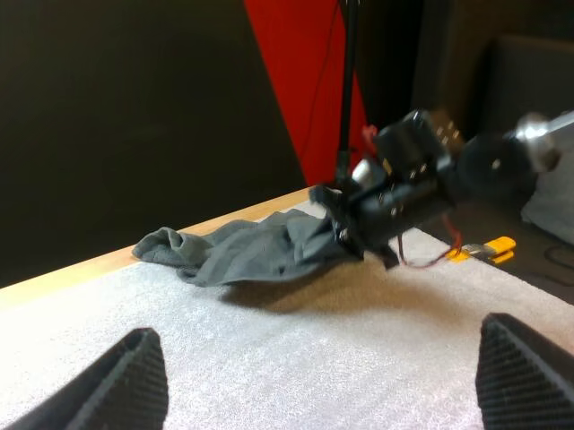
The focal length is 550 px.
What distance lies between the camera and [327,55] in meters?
1.581

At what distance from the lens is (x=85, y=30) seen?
1.067 meters

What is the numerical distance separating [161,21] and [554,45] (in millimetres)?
932

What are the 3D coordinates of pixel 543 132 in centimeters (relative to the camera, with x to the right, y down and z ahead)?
(21.7, -8.3, 49.1)

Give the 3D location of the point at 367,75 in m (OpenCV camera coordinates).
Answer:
(0.208, -0.459, 1.680)

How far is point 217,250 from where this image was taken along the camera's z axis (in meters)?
0.780

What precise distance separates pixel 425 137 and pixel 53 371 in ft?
1.562

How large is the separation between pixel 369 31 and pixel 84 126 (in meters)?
0.886

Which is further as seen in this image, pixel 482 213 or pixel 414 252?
pixel 482 213

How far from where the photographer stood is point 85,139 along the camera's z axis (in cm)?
115.9

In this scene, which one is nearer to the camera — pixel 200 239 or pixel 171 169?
pixel 200 239

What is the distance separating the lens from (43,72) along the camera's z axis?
104.6 centimetres

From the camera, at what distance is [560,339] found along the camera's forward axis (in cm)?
66.2

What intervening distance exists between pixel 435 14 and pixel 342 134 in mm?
460

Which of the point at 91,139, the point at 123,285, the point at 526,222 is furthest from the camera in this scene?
the point at 526,222

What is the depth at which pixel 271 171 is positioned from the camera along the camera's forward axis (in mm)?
1596

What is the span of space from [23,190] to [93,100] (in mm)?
231

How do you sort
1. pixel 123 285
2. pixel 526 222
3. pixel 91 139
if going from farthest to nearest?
pixel 526 222, pixel 91 139, pixel 123 285

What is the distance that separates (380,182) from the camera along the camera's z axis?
577mm

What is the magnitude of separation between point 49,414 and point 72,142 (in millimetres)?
1178

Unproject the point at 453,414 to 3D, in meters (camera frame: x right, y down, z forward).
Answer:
(0.157, 0.193, 0.561)

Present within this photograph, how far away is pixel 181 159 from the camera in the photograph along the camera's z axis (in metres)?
1.350

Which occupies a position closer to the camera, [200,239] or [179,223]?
[200,239]
